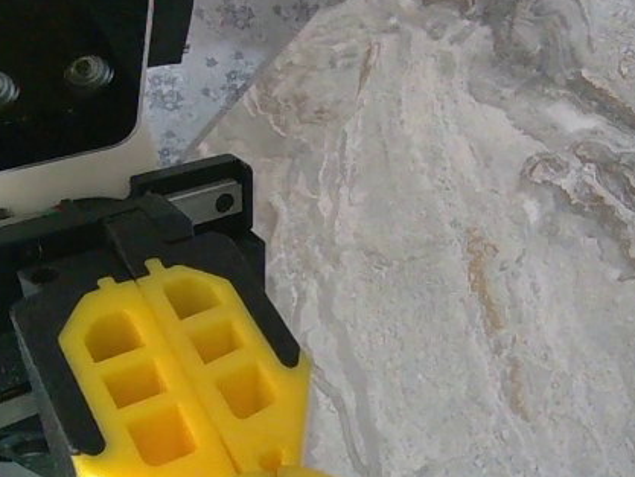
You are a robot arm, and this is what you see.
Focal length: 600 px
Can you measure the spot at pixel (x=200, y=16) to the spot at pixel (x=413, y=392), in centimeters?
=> approx 44.6cm
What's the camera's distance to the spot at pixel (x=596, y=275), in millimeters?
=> The depth is 334mm.
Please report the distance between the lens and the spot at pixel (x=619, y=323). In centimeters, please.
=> It's roughly 31.7cm from the lens.
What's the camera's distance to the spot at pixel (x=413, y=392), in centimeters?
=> Close to 36.4cm.
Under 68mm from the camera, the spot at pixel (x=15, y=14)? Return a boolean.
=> false
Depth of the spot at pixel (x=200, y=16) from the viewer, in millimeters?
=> Roughly 615mm.
